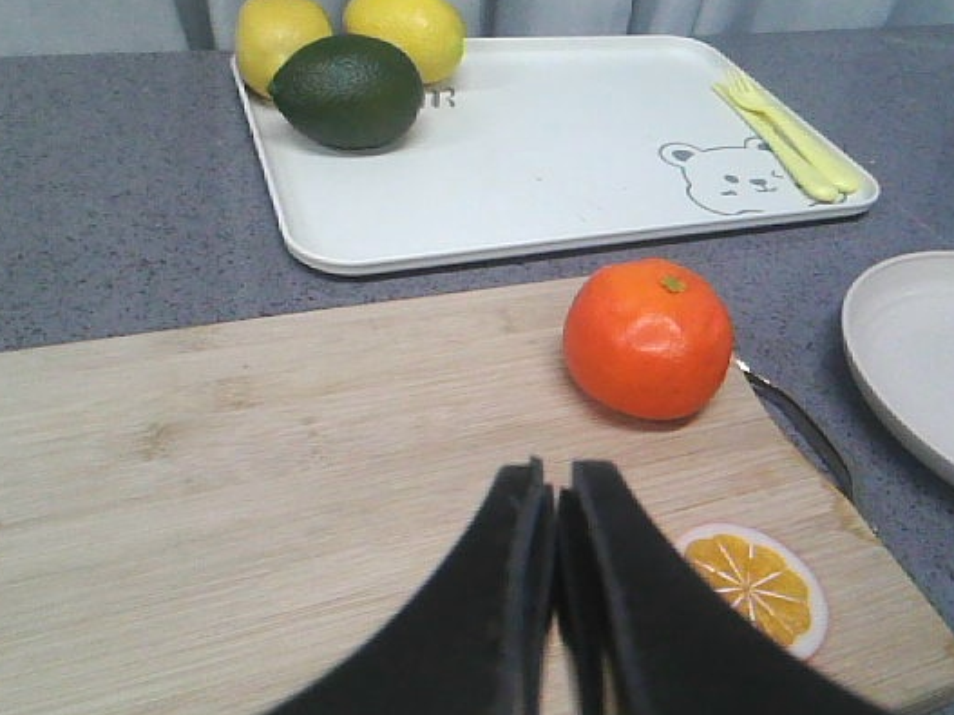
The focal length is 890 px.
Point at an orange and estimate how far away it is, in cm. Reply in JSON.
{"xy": [648, 335], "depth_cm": 34.6}
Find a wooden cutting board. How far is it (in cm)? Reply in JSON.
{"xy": [210, 504], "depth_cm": 31.3}
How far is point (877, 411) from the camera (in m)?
0.401
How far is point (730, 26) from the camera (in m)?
0.818
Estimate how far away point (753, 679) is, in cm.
6.9
